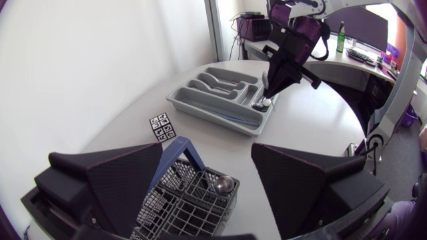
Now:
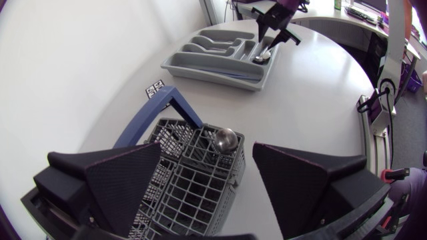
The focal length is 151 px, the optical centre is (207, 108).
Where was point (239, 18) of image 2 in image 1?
[244, 55]
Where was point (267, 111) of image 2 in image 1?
hidden
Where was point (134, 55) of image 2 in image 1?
[140, 79]
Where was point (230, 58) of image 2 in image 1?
[232, 101]
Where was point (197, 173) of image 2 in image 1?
[196, 208]
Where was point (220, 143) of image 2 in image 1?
[219, 186]
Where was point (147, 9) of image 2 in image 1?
[159, 36]
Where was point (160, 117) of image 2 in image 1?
hidden
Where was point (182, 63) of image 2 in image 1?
[186, 98]
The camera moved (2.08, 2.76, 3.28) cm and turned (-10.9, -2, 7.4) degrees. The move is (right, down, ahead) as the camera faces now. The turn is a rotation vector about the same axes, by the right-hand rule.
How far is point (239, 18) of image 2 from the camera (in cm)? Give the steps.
In image 1: (244, 55)
Lens distortion: too large to triangulate
Estimated depth ≈ 122.9 cm
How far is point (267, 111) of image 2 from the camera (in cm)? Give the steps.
In image 1: hidden, so can't triangulate
Estimated depth ≈ 34.4 cm
